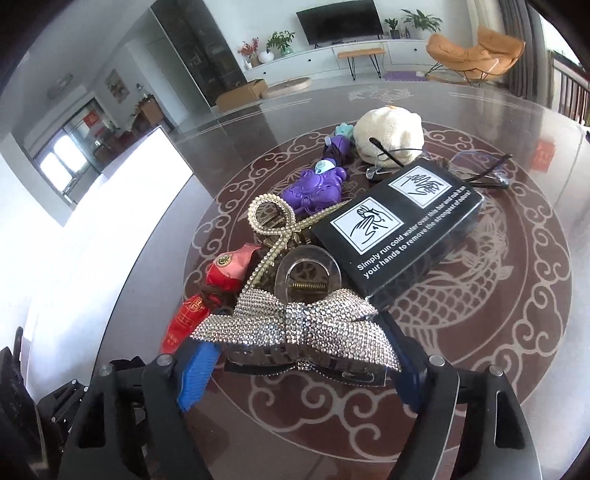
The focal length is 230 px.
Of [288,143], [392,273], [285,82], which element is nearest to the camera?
[392,273]

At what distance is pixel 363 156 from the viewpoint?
0.195 metres

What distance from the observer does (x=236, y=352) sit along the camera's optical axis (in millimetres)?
88

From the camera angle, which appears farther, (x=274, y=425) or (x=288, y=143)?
(x=288, y=143)

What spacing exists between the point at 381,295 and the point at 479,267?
0.079 metres

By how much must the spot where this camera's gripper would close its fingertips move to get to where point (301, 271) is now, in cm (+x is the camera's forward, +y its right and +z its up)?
(3.0, 0.1, 2.4)

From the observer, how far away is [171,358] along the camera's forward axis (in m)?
0.070

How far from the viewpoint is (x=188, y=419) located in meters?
0.120

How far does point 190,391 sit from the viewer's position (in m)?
0.063

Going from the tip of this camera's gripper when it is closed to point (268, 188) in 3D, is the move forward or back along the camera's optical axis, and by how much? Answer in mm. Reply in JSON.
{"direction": "forward", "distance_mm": 99}

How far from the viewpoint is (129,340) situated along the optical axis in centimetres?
18.0

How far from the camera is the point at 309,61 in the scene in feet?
6.181

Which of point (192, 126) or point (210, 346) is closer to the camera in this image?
point (210, 346)

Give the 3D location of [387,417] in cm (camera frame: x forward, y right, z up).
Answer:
(9.1, 4.7, -8.7)

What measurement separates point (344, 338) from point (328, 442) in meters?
0.072

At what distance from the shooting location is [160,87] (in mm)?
2741

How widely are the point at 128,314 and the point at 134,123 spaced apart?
4318mm

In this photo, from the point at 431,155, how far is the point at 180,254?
27.8 centimetres

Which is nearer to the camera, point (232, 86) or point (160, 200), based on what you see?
point (160, 200)

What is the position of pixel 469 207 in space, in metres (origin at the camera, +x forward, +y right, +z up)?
(0.104, 0.100, 0.027)

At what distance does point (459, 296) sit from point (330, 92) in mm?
415

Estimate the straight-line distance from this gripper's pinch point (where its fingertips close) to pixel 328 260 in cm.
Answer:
3.9

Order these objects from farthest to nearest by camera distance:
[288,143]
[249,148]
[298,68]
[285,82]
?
1. [285,82]
2. [298,68]
3. [249,148]
4. [288,143]

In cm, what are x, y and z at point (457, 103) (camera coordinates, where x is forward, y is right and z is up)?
(22.5, 24.3, 23.0)

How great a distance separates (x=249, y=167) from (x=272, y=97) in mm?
2508

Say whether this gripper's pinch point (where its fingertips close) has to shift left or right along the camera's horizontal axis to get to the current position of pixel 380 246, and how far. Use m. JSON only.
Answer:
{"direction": "right", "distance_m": 0.041}

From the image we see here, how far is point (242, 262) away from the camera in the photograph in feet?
0.488
